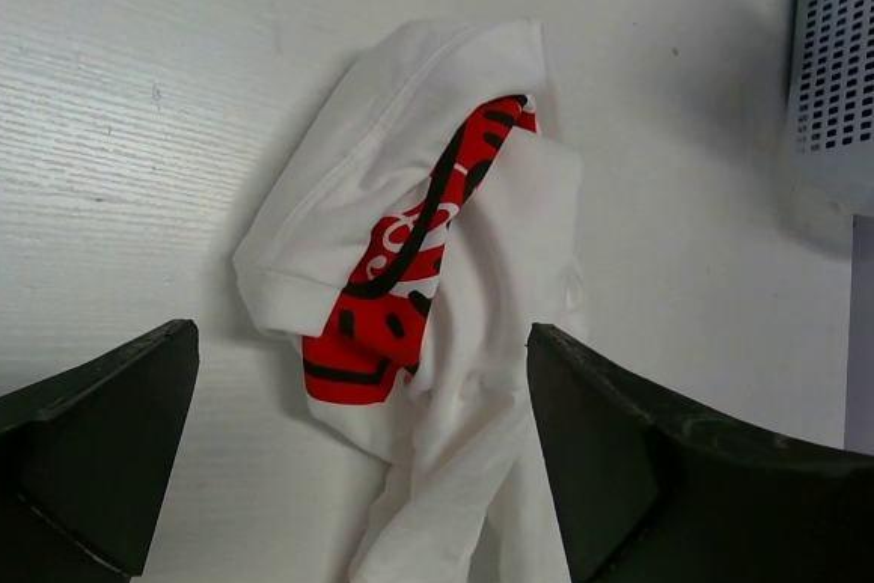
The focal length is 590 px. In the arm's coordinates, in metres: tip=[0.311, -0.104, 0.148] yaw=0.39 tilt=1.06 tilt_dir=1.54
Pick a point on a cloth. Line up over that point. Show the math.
Cloth: pixel (407, 249)
Where the gripper would land: (191, 316)
Error right in the picture ≈ 0.059 m
Error up in the picture ≈ 0.028 m
Picture right, in the arm's axes = (cos(yaw), sin(yaw)) = (cos(0.39), sin(0.39)) = (0.925, 0.380)
Picture up, in the arm's axes = (-sin(yaw), cos(yaw)) = (-0.380, 0.925)
Move = error right × picture right + error up × picture up = 0.059 × (0.925, 0.380) + 0.028 × (-0.380, 0.925) = (0.044, 0.048) m
Target = tip + move = (0.311, -0.104) + (0.044, 0.048) = (0.355, -0.056) m
Length of the move = √(0.044² + 0.048²) = 0.065 m
Already lined up (within 0.02 m)? 0.065 ≥ 0.02, so no
